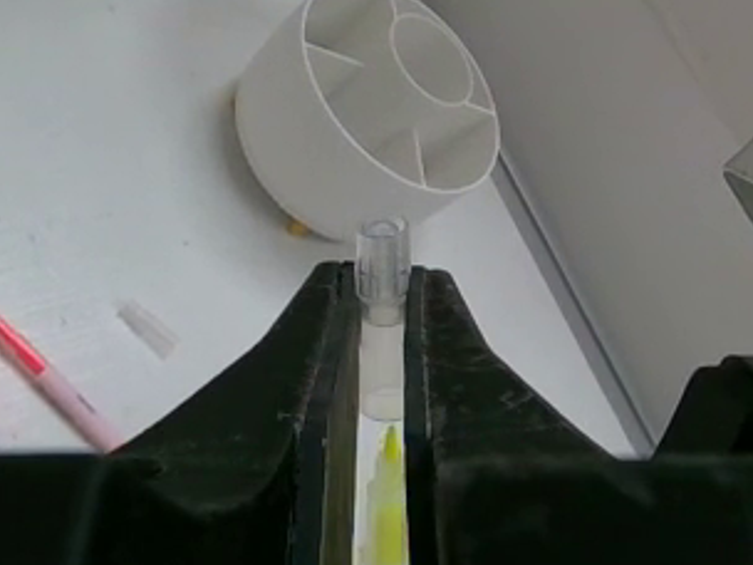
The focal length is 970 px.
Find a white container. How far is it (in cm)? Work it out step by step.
Position in the image: (362, 105)
Edges: (289, 17), (435, 211)
Apparent size = √((435 − 289)² + (211 − 17)²) = 243 px
True size ≈ 13.6 cm
Distance from the camera = focal length × true size / apparent size = 970 × 13.6 / 243 = 54.3 cm
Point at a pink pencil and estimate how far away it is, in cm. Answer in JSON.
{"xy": [65, 400], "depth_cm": 44.1}
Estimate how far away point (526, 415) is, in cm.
8.7
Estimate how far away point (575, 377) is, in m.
0.707
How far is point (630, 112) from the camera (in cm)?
76.4
